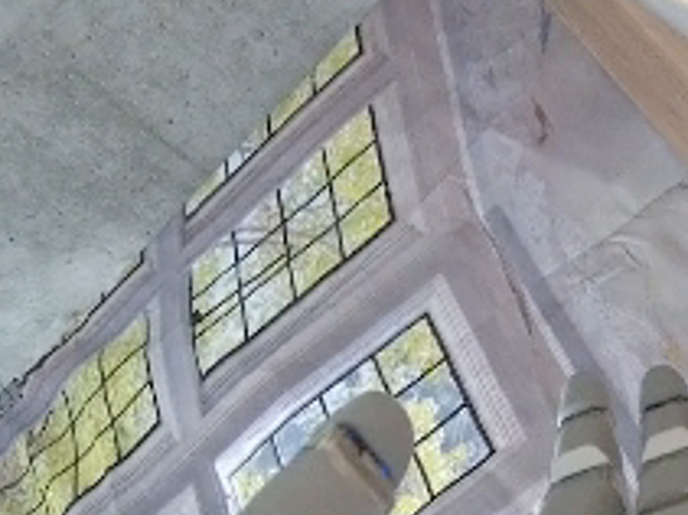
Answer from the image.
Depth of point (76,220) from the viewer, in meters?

1.218 m

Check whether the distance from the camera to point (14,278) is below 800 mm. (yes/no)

No

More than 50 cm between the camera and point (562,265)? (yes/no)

Yes

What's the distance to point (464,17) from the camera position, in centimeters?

88.7 cm

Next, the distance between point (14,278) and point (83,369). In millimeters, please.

242 mm

